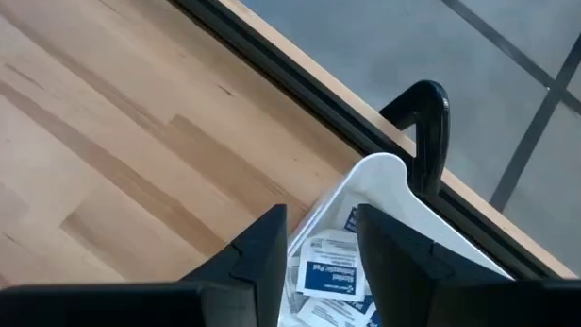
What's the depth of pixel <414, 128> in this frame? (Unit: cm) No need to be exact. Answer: 28 centimeters.
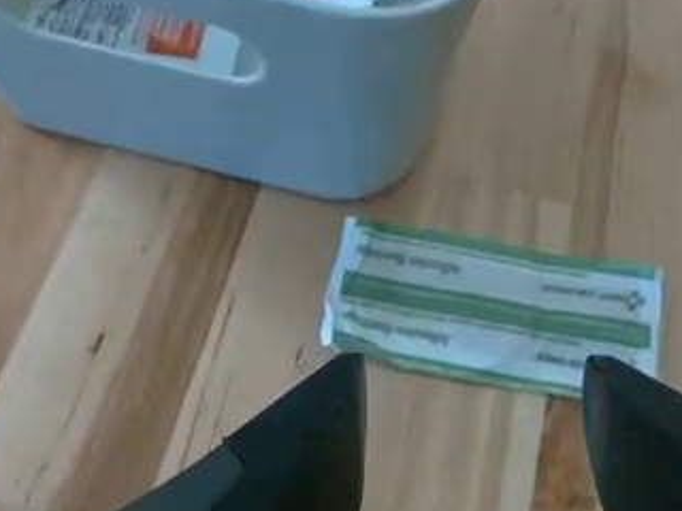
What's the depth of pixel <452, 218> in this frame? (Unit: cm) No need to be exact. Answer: 19 centimeters.
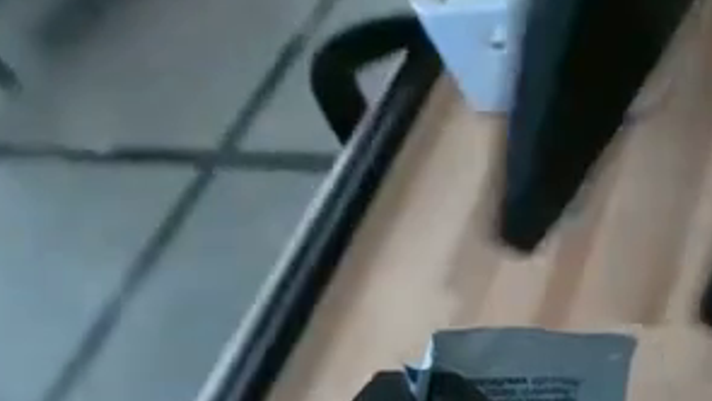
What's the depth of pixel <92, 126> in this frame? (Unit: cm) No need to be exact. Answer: 276 centimeters.
